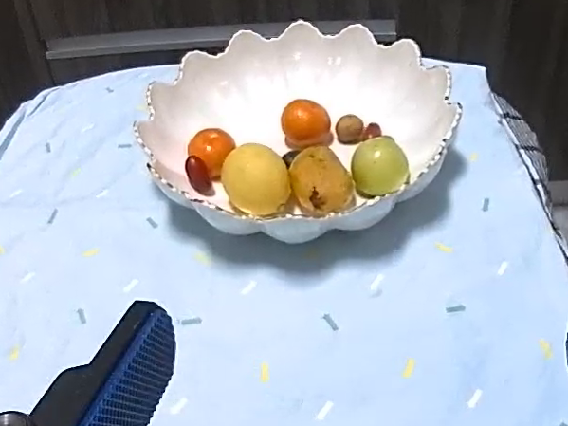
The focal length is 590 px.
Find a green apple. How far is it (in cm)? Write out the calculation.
Pixel: (379, 164)
Endpoints: (369, 138), (388, 194)
Apparent size = √((388 − 369)² + (194 − 138)²) = 59 px
Actual size ≈ 4.9 cm
Depth = focal length × actual size / apparent size = 590 × 4.9 / 59 = 49.0 cm
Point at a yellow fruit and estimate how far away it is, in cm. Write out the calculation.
Pixel: (256, 176)
Endpoints: (223, 186), (288, 175)
Apparent size = √((288 − 223)² + (186 − 175)²) = 66 px
Actual size ≈ 5.4 cm
Depth = focal length × actual size / apparent size = 590 × 5.4 / 66 = 48.3 cm
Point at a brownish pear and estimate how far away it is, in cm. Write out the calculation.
Pixel: (318, 182)
Endpoints: (290, 186), (350, 174)
Apparent size = √((350 − 290)² + (186 − 174)²) = 61 px
Actual size ≈ 5.0 cm
Depth = focal length × actual size / apparent size = 590 × 5.0 / 61 = 48.4 cm
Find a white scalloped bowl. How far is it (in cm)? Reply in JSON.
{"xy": [305, 71], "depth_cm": 61.4}
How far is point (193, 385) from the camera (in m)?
0.361
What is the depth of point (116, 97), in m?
0.633
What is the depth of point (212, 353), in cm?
38.4
